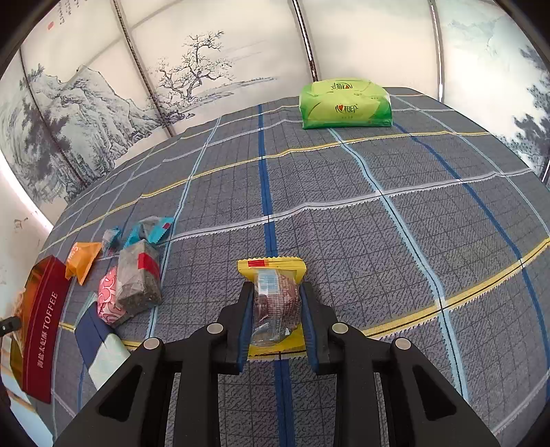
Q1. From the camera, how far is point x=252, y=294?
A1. Relative to the camera, point x=252, y=294 sits at a depth of 10.6 cm.

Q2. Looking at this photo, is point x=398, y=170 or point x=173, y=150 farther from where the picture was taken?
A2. Of point x=398, y=170 and point x=173, y=150, the one sitting further away is point x=173, y=150.

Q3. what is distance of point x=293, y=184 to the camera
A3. The photo places point x=293, y=184 at a depth of 20.4 cm.

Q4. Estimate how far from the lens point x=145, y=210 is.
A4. In camera coordinates, point x=145, y=210 has a depth of 25.3 cm.

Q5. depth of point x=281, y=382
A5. Point x=281, y=382 appears at a camera distance of 9.6 cm.

